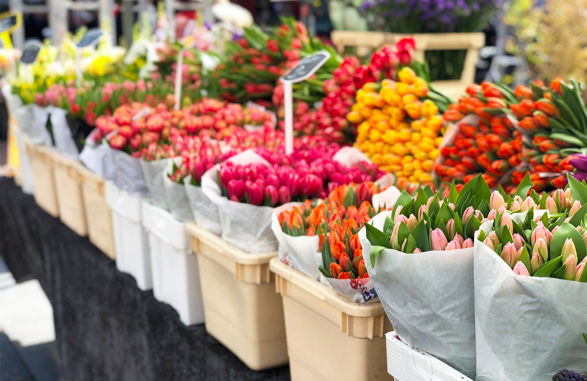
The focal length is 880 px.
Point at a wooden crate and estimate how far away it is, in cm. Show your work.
Position in the image: (422, 47)
Edge pixels: (331, 34), (476, 61)
Size in the image = √((476 - 331)² + (61 - 34)²) = 147 px
Actual size ≈ 62.3 cm
Depth = focal length · actual size / size in the image = 880 · 62.3 / 147 = 373.0 cm
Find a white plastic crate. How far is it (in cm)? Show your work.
Position in the image: (173, 264)
Edge pixels: (148, 202), (192, 323)
Size in the image = √((192 - 148)² + (323 - 202)²) = 129 px
Actual size ≈ 38.9 cm
Depth = focal length · actual size / size in the image = 880 · 38.9 / 129 = 265.4 cm
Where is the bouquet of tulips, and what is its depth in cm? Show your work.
Position in the image: (431, 267)
Edge pixels: (431, 189), (431, 353)
Size in the image = 353 - 189 = 164 px
Actual size ≈ 32.2 cm
Depth = focal length · actual size / size in the image = 880 · 32.2 / 164 = 172.8 cm
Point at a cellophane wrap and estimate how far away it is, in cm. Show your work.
Position in the image: (428, 298)
Edge pixels: (371, 219), (474, 377)
Size in the image = √((474 - 371)² + (377 - 219)²) = 189 px
Actual size ≈ 36.7 cm
Depth = focal length · actual size / size in the image = 880 · 36.7 / 189 = 170.9 cm
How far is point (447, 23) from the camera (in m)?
3.657
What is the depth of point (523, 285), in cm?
161.2
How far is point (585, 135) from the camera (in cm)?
222.7
